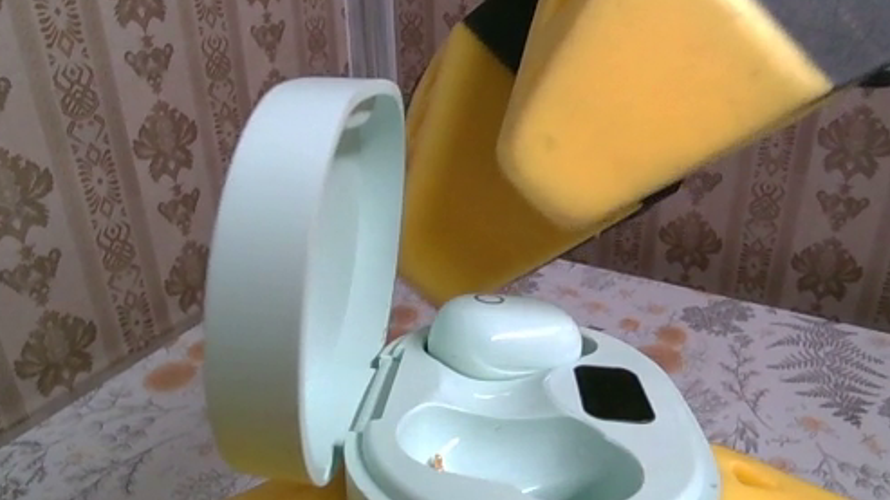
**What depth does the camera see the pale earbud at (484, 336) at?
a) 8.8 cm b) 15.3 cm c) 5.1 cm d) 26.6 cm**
a

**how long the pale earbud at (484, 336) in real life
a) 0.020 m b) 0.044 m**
a

